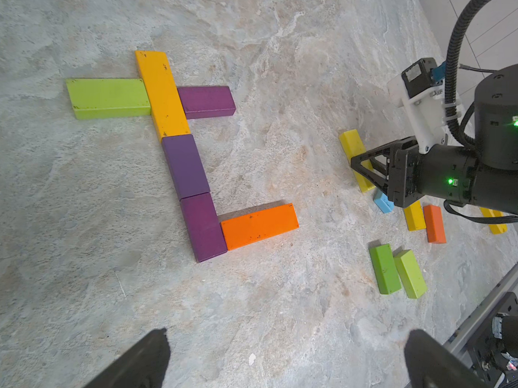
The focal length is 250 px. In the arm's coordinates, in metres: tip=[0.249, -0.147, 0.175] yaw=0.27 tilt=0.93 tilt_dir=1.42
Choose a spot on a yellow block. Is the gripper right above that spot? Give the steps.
Yellow block: at (153, 65)
Where the gripper would land: (203, 314)
Gap right in the image ≈ -0.077 m
Gap up in the image ≈ 0.220 m
Image right, in the arm's axes = (cos(yaw), sin(yaw)) = (cos(0.27), sin(0.27)) = (0.964, 0.267)
Image up, in the arm's axes = (-sin(yaw), cos(yaw)) = (-0.267, 0.964)
Move = gap right · image right + gap up · image up = -0.077 · (0.964, 0.267) + 0.220 · (-0.267, 0.964) = (-0.133, 0.192) m
Goal = tip + move = (0.249, -0.147) + (-0.133, 0.192) = (0.116, 0.045) m
Distance to move = √((-0.133)² + 0.192²) = 0.234 m
Lined up (within 0.02 m)? 0.234 ≥ 0.02, so no
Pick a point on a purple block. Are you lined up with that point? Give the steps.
Purple block: at (206, 100)
Where the gripper would land: (203, 314)
Gap right in the image ≈ -0.024 m
Gap up in the image ≈ 0.201 m
Image right, in the arm's axes = (cos(yaw), sin(yaw)) = (cos(0.27), sin(0.27)) = (0.964, 0.267)
Image up, in the arm's axes = (-sin(yaw), cos(yaw)) = (-0.267, 0.964)
Move = gap right · image right + gap up · image up = -0.024 · (0.964, 0.267) + 0.201 · (-0.267, 0.964) = (-0.077, 0.187) m
Goal = tip + move = (0.249, -0.147) + (-0.077, 0.187) = (0.172, 0.040) m
Distance to move = √((-0.077)² + 0.187²) = 0.202 m
Lined up (within 0.02 m)? 0.202 ≥ 0.02, so no
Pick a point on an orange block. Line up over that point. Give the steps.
Orange block: at (248, 229)
Where the gripper would land: (203, 314)
Gap right in the image ≈ 0.033 m
Gap up in the image ≈ 0.074 m
Image right, in the arm's axes = (cos(yaw), sin(yaw)) = (cos(0.27), sin(0.27)) = (0.964, 0.267)
Image up, in the arm's axes = (-sin(yaw), cos(yaw)) = (-0.267, 0.964)
Move = gap right · image right + gap up · image up = 0.033 · (0.964, 0.267) + 0.074 · (-0.267, 0.964) = (0.012, 0.080) m
Goal = tip + move = (0.249, -0.147) + (0.012, 0.080) = (0.261, -0.067) m
Distance to move = √(0.012² + 0.080²) = 0.081 m
Lined up to begin with (within 0.02 m)? 0.081 ≥ 0.02, so no
